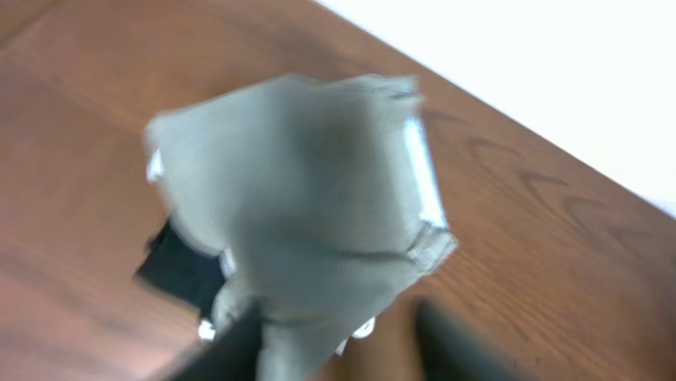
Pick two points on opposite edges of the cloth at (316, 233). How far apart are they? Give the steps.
True size ~ 23.1 cm
Endpoints: (270, 80), (347, 334)
Apparent size = sqrt((347 - 270)**2 + (334 - 80)**2) = 265 px
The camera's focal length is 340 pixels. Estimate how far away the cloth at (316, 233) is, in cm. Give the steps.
Depth = focal length * true size / apparent size = 340 * 23.1 / 265 = 29.6 cm
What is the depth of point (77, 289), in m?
0.356
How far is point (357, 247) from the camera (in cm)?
30.9
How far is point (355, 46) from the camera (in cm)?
56.5
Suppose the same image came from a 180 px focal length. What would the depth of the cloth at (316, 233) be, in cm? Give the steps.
Depth = focal length * true size / apparent size = 180 * 23.1 / 265 = 15.7 cm
